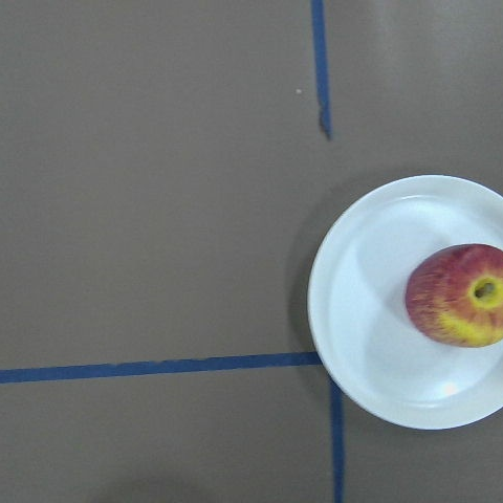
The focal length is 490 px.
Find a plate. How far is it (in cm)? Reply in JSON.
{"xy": [415, 381], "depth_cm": 37.0}
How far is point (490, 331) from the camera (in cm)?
32.1
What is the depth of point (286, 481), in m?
0.367
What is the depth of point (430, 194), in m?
0.378
